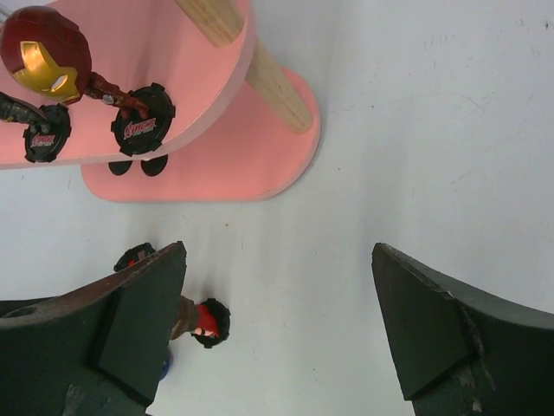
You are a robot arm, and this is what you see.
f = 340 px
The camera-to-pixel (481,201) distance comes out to 33.0 cm.
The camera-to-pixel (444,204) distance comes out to 34.3 cm.
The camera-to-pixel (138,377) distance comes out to 10.0 cm.
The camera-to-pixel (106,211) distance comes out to 53.2 cm.
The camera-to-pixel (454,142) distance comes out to 35.1 cm.
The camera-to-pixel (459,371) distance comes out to 7.6 cm.
